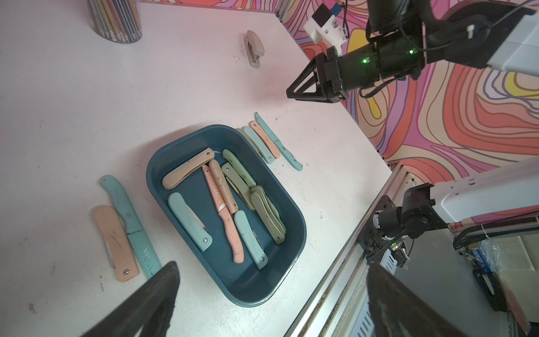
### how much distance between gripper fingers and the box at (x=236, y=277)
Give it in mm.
229 mm

